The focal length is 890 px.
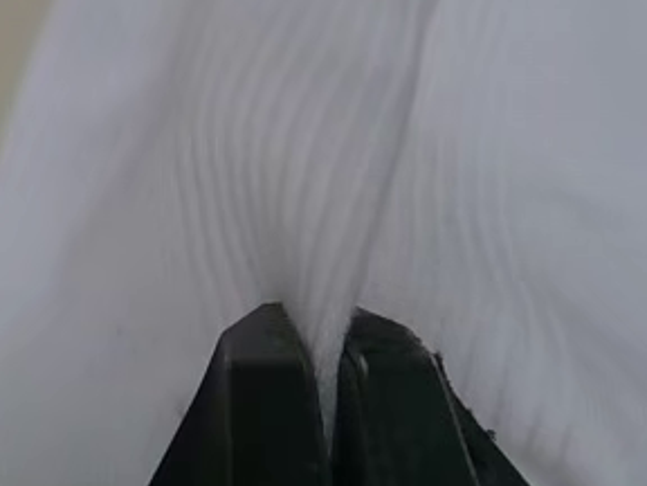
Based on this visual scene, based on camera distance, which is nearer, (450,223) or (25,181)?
(450,223)

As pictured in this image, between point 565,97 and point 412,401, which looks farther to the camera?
point 565,97

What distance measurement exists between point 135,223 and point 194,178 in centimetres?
1.1

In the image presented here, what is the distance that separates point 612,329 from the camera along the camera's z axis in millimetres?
112

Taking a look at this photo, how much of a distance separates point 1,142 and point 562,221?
89mm

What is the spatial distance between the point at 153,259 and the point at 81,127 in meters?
0.035

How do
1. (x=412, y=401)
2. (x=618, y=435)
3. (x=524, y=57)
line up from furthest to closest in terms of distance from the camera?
(x=524, y=57), (x=618, y=435), (x=412, y=401)

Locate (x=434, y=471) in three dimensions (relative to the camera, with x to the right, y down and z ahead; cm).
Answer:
(0.8, 1.7, 6.7)

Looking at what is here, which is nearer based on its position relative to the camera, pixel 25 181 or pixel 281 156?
pixel 281 156

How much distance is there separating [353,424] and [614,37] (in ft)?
0.322

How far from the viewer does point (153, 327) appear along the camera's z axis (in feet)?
0.359

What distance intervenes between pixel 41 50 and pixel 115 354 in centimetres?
7.0

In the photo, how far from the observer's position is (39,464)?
10.8 cm

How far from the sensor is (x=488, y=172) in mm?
118

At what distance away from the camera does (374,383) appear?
0.246 feet

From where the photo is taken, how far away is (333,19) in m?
0.125

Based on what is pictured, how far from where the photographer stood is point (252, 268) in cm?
10.3

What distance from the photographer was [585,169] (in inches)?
5.03

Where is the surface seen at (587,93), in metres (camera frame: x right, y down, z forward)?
(0.039, -0.022, 0.137)

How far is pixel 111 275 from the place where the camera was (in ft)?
0.387

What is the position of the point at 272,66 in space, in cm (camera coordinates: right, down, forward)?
(-0.7, -2.4, 12.1)

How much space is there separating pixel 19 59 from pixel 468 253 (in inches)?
3.72

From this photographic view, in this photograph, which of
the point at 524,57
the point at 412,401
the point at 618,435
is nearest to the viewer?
the point at 412,401
